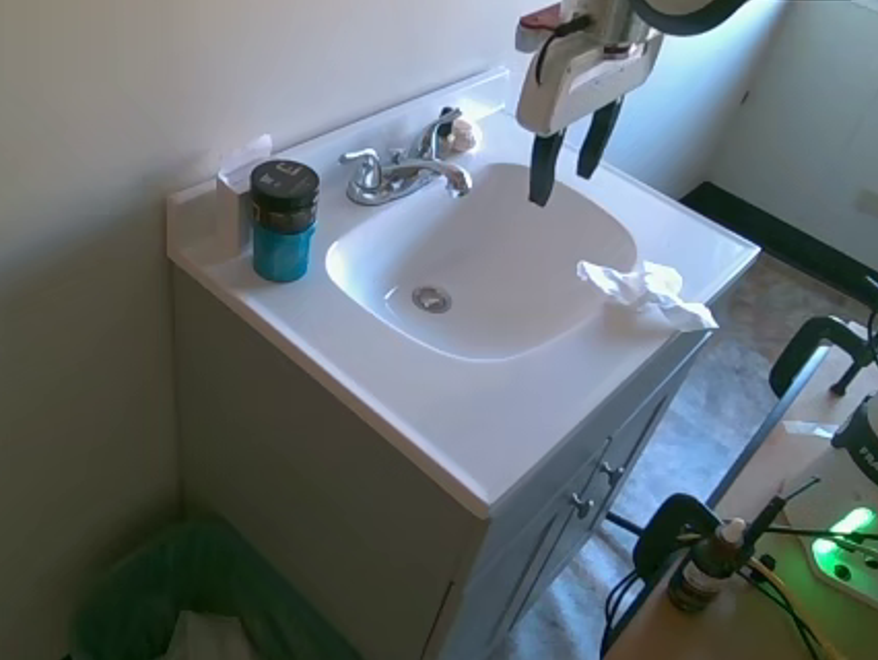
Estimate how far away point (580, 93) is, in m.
0.747
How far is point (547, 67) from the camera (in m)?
0.710
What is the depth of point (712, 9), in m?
0.580
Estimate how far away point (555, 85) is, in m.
0.710
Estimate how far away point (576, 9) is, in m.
0.723
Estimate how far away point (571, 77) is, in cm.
72.1
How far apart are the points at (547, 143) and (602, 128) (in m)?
0.102
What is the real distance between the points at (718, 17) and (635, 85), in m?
0.237
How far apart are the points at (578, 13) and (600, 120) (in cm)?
15.2
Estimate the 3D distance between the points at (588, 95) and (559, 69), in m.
0.069
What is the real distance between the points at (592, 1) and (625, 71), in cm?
10.5
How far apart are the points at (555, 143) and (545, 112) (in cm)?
5.9
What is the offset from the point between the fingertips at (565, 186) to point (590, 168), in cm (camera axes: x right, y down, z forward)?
3.1, -2.3, 1.6
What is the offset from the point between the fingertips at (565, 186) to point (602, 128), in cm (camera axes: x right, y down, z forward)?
3.5, -5.8, -1.5
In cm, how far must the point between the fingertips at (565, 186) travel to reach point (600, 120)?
7.5
